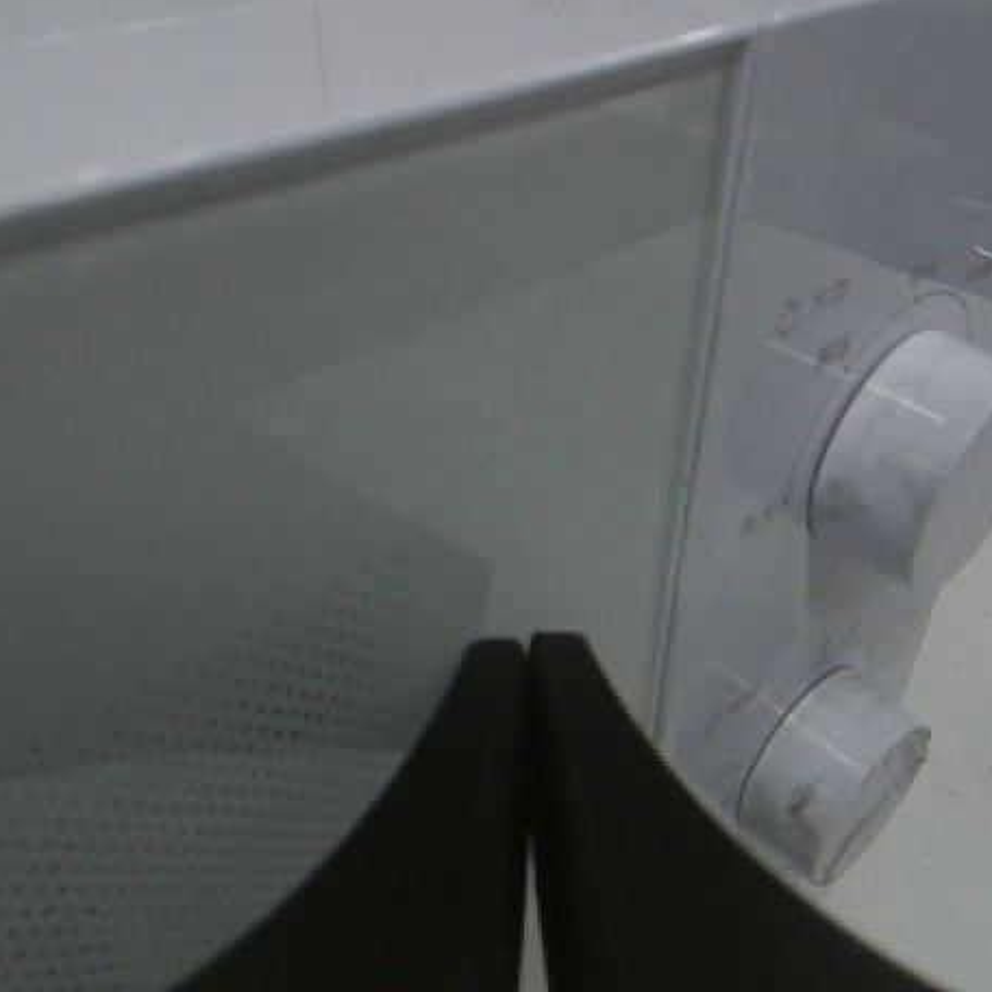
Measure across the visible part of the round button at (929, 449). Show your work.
Physical size ≈ 3.6 cm
Opposite edges: (872, 564), (980, 348)
Size in pixels = √((980 - 872)² + (564 - 348)²) = 241 px
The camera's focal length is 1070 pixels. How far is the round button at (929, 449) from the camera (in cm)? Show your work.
Depth = focal length × physical size / size in pixels = 1070 × 3.6 / 241 = 16.0 cm
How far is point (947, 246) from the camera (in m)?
0.16
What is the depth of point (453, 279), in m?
0.10
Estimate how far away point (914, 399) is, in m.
0.16
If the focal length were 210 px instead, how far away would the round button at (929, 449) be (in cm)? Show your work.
Depth = focal length × physical size / size in pixels = 210 × 3.6 / 241 = 3.1 cm
